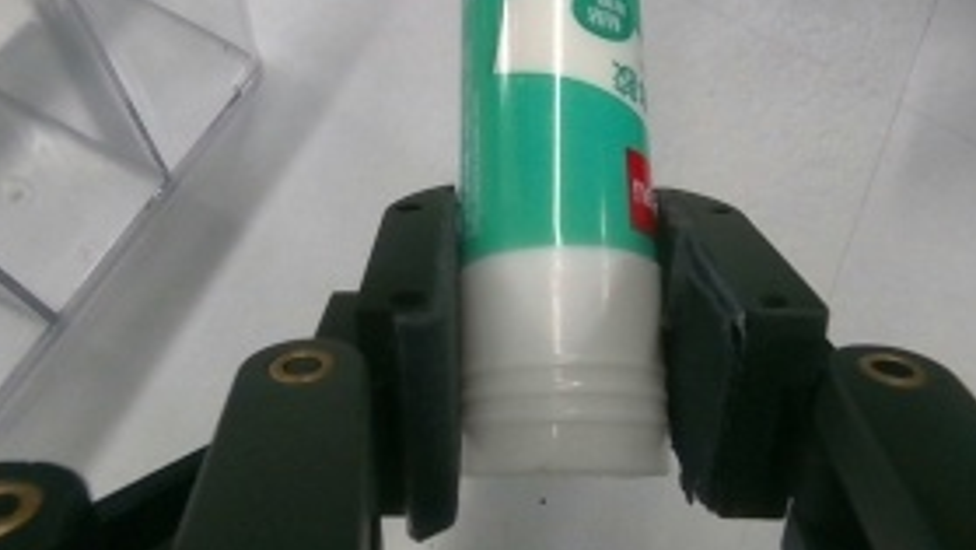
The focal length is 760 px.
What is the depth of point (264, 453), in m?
0.061
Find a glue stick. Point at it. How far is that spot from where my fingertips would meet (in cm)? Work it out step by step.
Where the fingertips would meet: pixel (537, 293), depth ≈ 10.8 cm
Glue stick: pixel (561, 362), depth ≈ 7.8 cm
Ahead = object depth − fingertip depth = 7.8 − 10.8 = -3.0 cm
Right of the fingertips ≈ 0.1 cm
Down from the fingertips ≈ 0.8 cm
Straight-line distance = √(ahead² + right² + down²) = √((-3.0)² + 0.1² + 0.8²) = 3.1 cm
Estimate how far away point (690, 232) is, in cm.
8.4
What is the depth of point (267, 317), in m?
0.175
